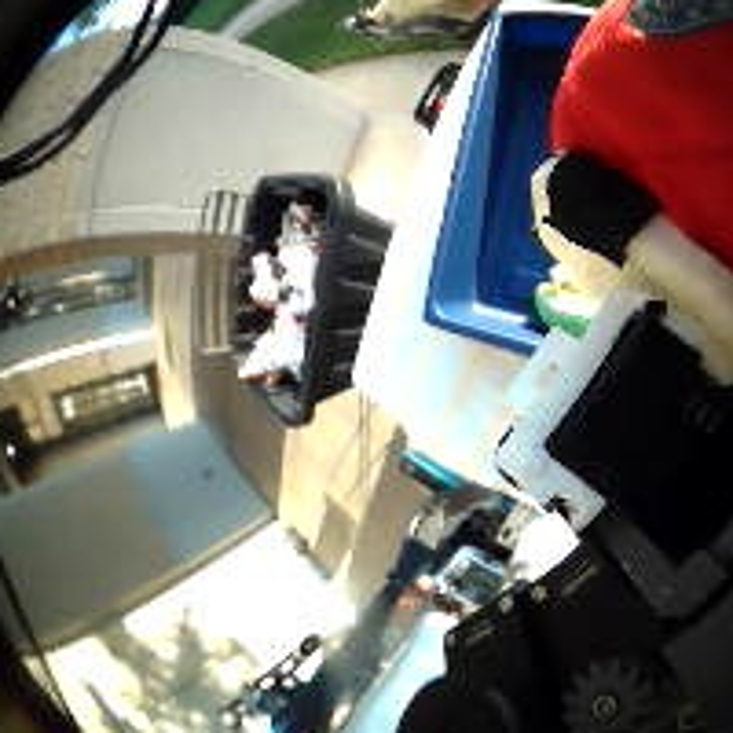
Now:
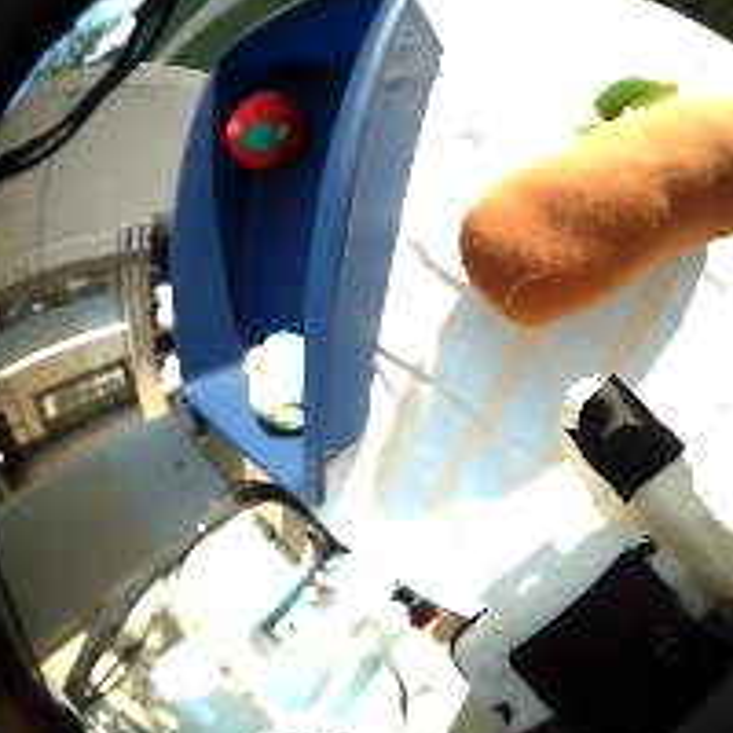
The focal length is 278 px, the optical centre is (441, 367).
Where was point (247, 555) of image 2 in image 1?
[276, 569]
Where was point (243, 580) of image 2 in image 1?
[271, 595]
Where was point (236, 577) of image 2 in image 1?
[263, 591]
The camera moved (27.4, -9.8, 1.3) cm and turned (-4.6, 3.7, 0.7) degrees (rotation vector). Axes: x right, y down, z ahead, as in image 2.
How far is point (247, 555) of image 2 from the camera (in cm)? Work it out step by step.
Same point in image 1: (276, 569)
Lens distortion: too large to triangulate
Depth ~ 227.7 cm
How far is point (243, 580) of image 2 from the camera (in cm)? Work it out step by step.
Same point in image 1: (271, 595)
Lens distortion: too large to triangulate
Depth ~ 203.8 cm
